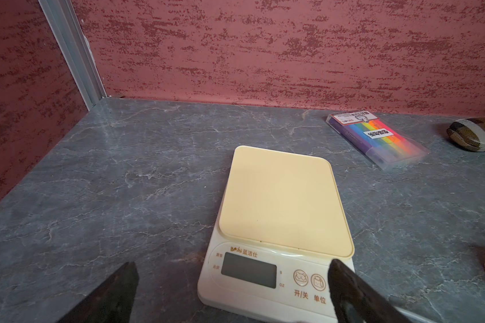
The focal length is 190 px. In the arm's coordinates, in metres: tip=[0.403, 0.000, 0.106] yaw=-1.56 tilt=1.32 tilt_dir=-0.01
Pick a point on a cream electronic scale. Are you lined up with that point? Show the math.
Cream electronic scale: at (280, 235)
Where the gripper would land if lowered straight down: (224, 320)
Error right in the picture ≈ 0.050 m
Error up in the picture ≈ 0.053 m
Picture right, in the arm's axes = (cos(yaw), sin(yaw)) = (cos(-1.56), sin(-1.56)) = (0.011, -1.000)
Picture up, in the arm's axes = (-sin(yaw), cos(yaw)) = (1.000, 0.011)
Move = error right × picture right + error up × picture up = 0.050 × (0.011, -1.000) + 0.053 × (1.000, 0.011) = (0.054, -0.049) m
New position = tip + move = (0.403, 0.000) + (0.054, -0.049) = (0.457, -0.049) m
Distance to move = √(0.054² + (-0.049)²) = 0.073 m
Lined up (within 0.02 m)? 0.073 ≥ 0.02, so no
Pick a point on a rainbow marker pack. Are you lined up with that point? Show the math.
Rainbow marker pack: at (390, 150)
Where the gripper would land if lowered straight down: (224, 320)
Error right in the picture ≈ 0.262 m
Error up in the picture ≈ 0.204 m
Picture right, in the arm's axes = (cos(yaw), sin(yaw)) = (cos(-1.56), sin(-1.56)) = (0.011, -1.000)
Picture up, in the arm's axes = (-sin(yaw), cos(yaw)) = (1.000, 0.011)
Move = error right × picture right + error up × picture up = 0.262 × (0.011, -1.000) + 0.204 × (1.000, 0.011) = (0.207, -0.260) m
New position = tip + move = (0.403, 0.000) + (0.207, -0.260) = (0.610, -0.260) m
Distance to move = √(0.207² + (-0.260)²) = 0.332 m
Lined up (within 0.02 m)? 0.332 ≥ 0.02, so no
